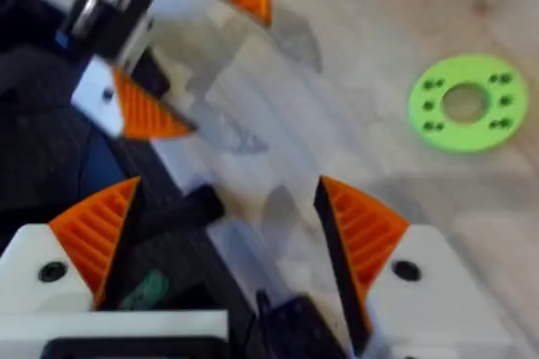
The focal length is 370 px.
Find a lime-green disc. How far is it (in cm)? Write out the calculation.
Location: (480, 70)
Opposite edges: (468, 55), (468, 152)
Apparent span = 152 - 55 = 97 px
Real span: about 8.5 cm
Distance from the camera = focal length * real span / apparent span = 370 * 8.5 / 97 = 32.4 cm
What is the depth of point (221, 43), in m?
0.433
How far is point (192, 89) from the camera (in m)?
0.452
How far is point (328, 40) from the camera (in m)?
0.384
